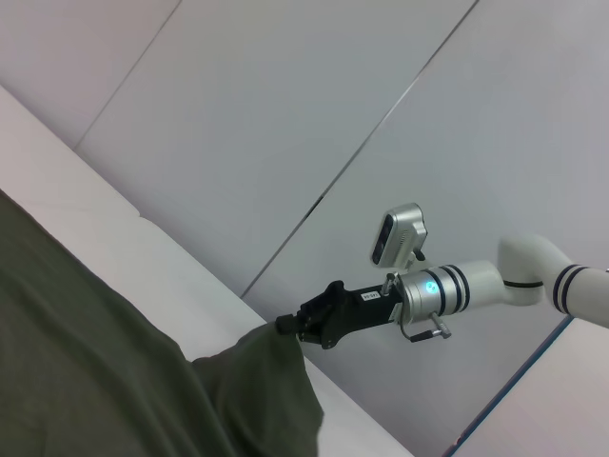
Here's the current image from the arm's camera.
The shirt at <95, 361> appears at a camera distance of 17.9 in.
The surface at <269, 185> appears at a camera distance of 35.8 in.
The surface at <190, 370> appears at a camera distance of 20.5 in.
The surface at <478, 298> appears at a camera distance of 25.6 in.
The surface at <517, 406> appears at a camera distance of 92.0 in.
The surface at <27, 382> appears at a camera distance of 15.3 in.
